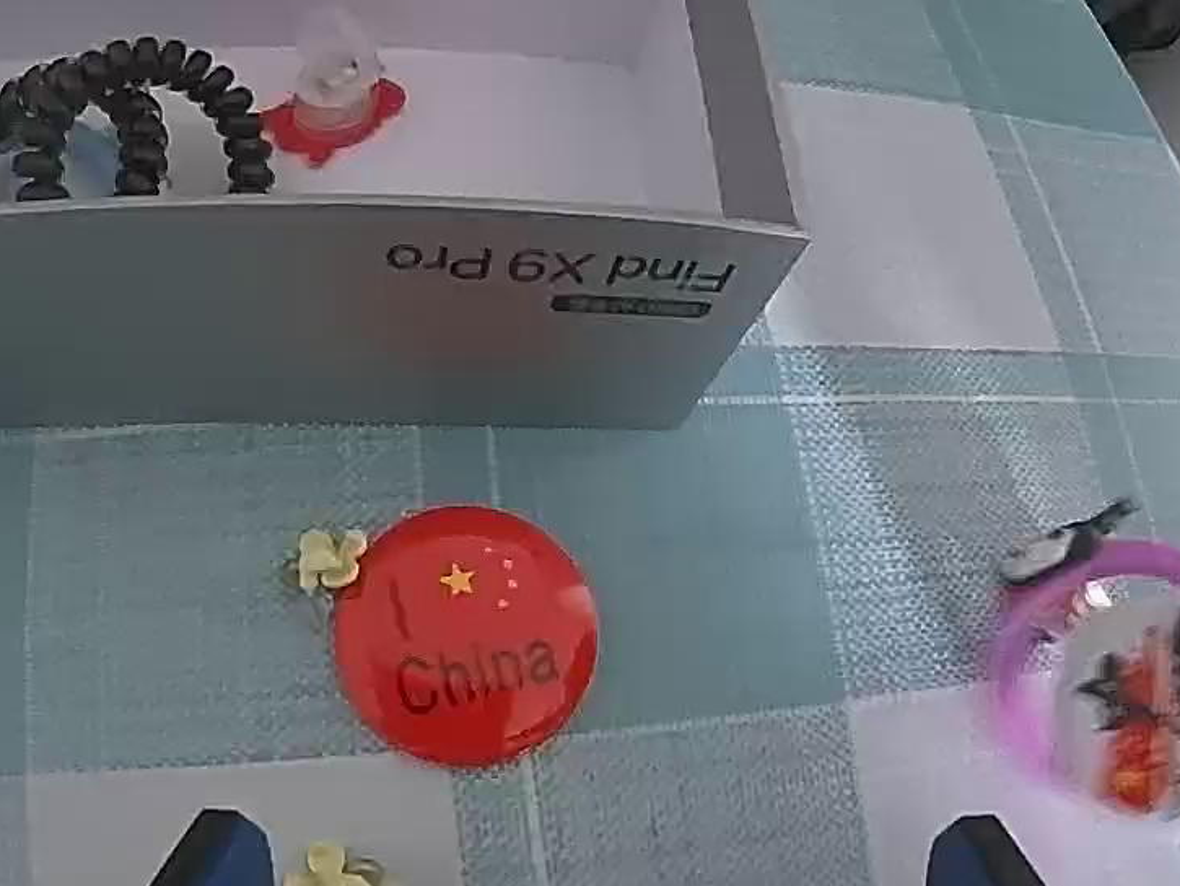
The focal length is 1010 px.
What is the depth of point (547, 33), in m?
0.194
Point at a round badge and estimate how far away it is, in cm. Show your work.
Pixel: (464, 631)
Edge pixels: (393, 746), (537, 530)
Size in pixels = sqrt((537 - 393)**2 + (746 - 530)**2) = 260 px
Physical size ~ 4.2 cm
Depth = focal length * physical size / size in pixels = 1010 * 4.2 / 260 = 16.3 cm
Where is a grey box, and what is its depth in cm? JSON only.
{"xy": [563, 233], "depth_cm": 12.2}
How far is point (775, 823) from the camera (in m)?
0.165
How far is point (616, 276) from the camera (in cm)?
13.2
